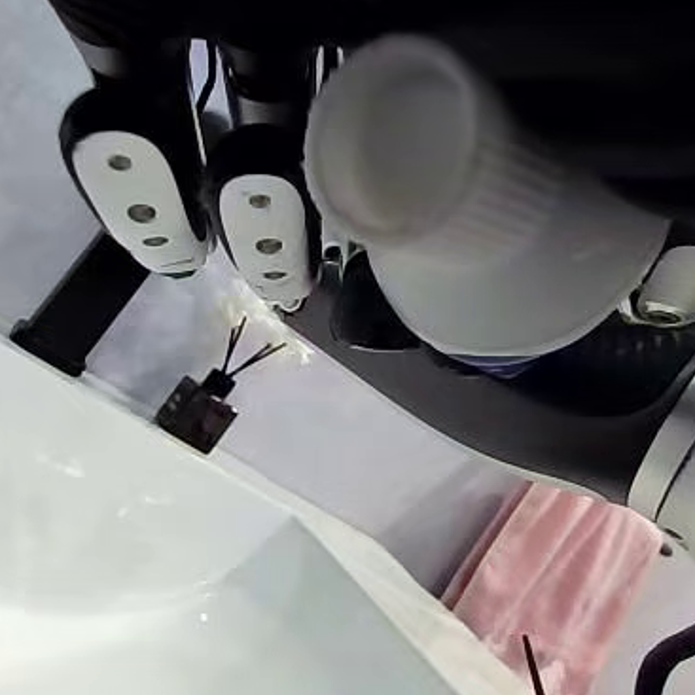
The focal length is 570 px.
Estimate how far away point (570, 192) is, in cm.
6.3
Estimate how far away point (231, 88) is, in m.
0.092
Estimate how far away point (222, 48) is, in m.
0.083
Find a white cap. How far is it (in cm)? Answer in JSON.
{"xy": [444, 199], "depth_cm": 6.1}
